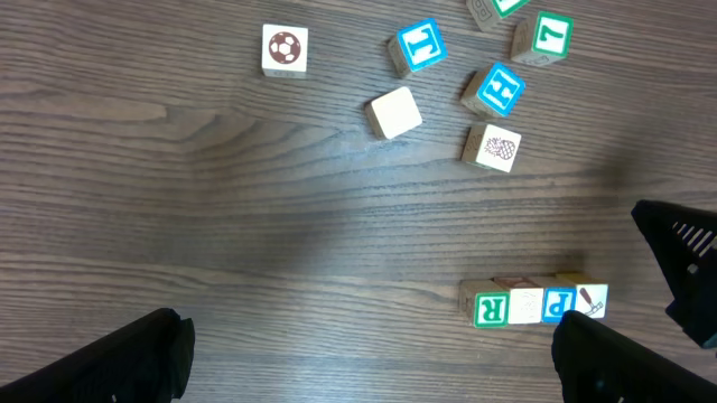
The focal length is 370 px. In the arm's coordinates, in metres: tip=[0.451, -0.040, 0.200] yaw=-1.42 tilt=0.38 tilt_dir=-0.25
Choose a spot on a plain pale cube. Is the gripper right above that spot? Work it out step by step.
Plain pale cube: pixel (392, 110)
Spot straight below the gripper: (320, 216)
Gap right in the image ≈ 0.051 m
Gap up in the image ≈ 0.082 m
Image right, in the arm's axes = (cos(yaw), sin(yaw)) = (cos(-1.42), sin(-1.42)) = (0.150, -0.989)
Image up, in the arm's axes = (-sin(yaw), cos(yaw)) = (0.989, 0.150)
Move = gap right × image right + gap up × image up = 0.051 × (0.150, -0.989) + 0.082 × (0.989, 0.150) = (0.089, -0.038) m
Goal = tip + move = (0.451, -0.040) + (0.089, -0.038) = (0.540, -0.078) m
Length of the move = √(0.089² + (-0.038)²) = 0.097 m
Lined up (within 0.02 m)? 0.097 ≥ 0.02, so no
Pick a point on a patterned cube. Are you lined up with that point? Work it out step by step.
Patterned cube: pixel (417, 46)
Spot straight below the gripper: (320, 216)
Gap right in the image ≈ 0.068 m
Gap up in the image ≈ 0.128 m
Image right, in the arm's axes = (cos(yaw), sin(yaw)) = (cos(-1.42), sin(-1.42)) = (0.150, -0.989)
Image up, in the arm's axes = (-sin(yaw), cos(yaw)) = (0.989, 0.150)
Move = gap right × image right + gap up × image up = 0.068 × (0.150, -0.989) + 0.128 × (0.989, 0.150) = (0.137, -0.048) m
Goal = tip + move = (0.451, -0.040) + (0.137, -0.048) = (0.588, -0.088) m
Length of the move = √(0.137² + (-0.048)²) = 0.145 m
Lined up (within 0.02 m)? 0.145 ≥ 0.02, so no
